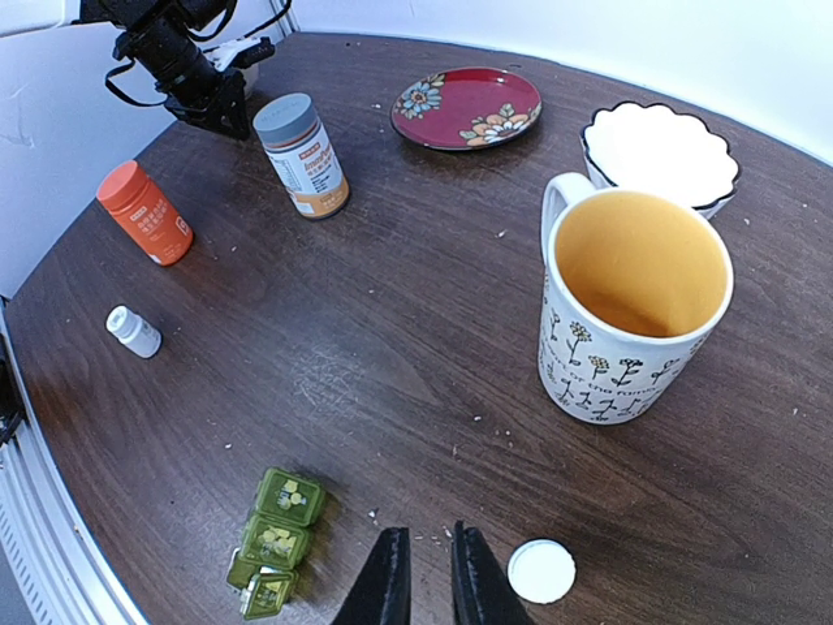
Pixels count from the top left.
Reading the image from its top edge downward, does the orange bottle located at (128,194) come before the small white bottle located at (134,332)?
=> yes
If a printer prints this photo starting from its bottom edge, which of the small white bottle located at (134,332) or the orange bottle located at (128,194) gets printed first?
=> the small white bottle
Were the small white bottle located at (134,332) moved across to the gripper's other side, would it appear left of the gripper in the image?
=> no
